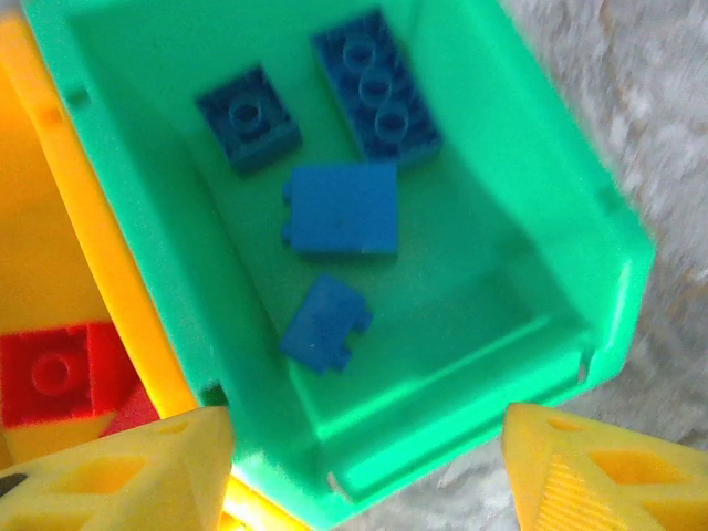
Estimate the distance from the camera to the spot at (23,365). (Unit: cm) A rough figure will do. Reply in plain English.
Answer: I'd estimate 14 cm.
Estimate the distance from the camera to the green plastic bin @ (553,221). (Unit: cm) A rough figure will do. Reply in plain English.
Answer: I'd estimate 13 cm.
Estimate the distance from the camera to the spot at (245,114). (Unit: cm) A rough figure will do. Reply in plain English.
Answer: I'd estimate 17 cm.
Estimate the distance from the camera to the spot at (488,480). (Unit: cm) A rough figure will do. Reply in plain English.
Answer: I'd estimate 18 cm.
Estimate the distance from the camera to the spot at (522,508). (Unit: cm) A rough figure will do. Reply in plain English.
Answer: I'd estimate 8 cm.
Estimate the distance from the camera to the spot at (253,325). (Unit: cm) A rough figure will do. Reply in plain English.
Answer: I'd estimate 15 cm.
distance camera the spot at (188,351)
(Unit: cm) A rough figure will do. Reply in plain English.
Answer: The depth is 11 cm.
